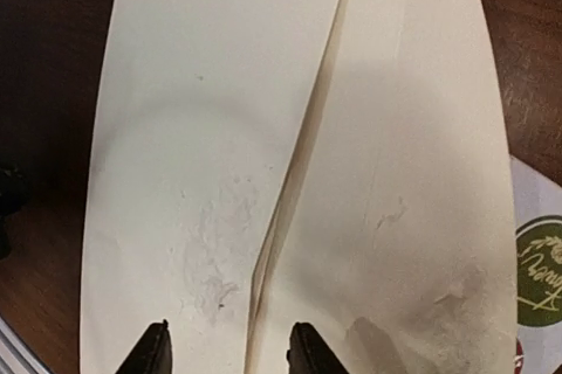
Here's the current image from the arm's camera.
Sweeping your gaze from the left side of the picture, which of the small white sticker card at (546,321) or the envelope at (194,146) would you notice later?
The small white sticker card.
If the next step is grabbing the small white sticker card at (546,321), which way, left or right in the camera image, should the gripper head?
Right.
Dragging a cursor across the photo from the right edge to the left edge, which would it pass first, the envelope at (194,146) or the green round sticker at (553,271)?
The green round sticker.
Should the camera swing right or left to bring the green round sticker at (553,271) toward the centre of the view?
Right.
